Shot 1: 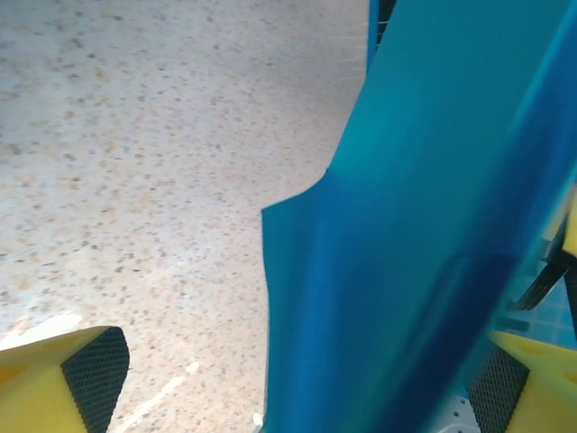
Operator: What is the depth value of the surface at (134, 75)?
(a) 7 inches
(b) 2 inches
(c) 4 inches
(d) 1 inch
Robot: a
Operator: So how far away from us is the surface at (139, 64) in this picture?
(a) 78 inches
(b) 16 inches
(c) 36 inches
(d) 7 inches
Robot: d
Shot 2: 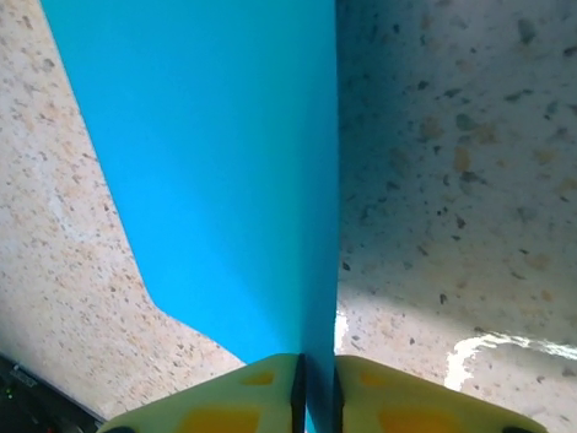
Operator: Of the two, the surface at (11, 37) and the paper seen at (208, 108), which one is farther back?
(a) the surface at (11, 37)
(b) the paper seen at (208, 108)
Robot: a
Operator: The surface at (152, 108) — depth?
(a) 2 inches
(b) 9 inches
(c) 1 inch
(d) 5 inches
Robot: d
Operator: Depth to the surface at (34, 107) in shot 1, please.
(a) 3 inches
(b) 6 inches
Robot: b
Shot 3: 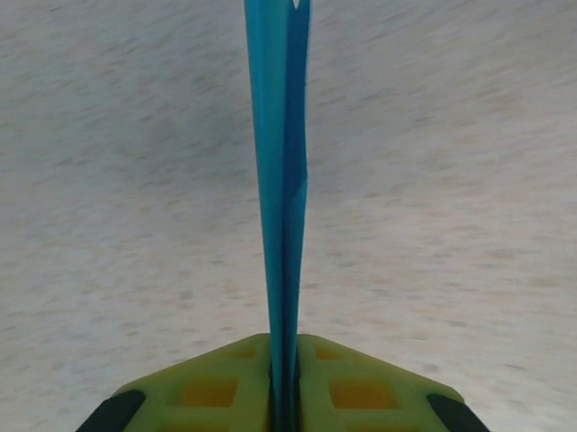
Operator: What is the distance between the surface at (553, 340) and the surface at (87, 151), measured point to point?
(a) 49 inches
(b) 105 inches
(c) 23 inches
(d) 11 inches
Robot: d
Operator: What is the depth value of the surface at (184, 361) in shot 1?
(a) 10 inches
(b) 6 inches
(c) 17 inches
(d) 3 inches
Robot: a
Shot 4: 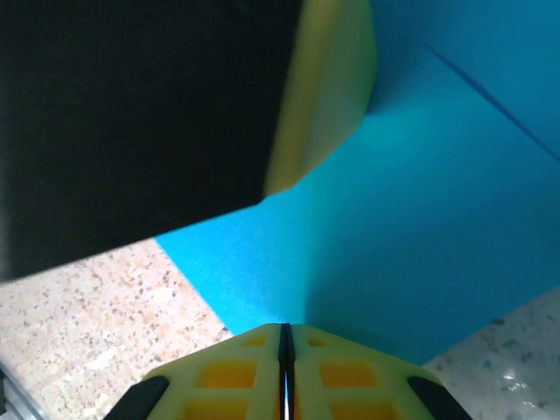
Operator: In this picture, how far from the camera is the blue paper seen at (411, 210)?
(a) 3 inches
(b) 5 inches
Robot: a
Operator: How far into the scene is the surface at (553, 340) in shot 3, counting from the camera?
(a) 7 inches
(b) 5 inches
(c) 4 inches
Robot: a
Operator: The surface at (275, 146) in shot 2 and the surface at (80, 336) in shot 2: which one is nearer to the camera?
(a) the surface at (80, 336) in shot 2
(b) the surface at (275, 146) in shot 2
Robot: b
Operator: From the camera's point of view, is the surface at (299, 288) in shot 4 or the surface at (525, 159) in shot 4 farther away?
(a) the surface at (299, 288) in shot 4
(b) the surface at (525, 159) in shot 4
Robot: a
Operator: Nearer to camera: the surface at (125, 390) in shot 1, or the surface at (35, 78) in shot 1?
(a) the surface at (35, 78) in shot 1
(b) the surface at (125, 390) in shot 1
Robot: a
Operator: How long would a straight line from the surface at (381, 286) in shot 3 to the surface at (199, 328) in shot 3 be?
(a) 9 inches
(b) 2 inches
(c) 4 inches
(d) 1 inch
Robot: c
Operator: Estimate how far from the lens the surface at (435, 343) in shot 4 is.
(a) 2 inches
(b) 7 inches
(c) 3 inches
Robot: c
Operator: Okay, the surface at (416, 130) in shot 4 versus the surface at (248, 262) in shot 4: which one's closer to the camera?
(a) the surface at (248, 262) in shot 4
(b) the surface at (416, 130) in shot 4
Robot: b
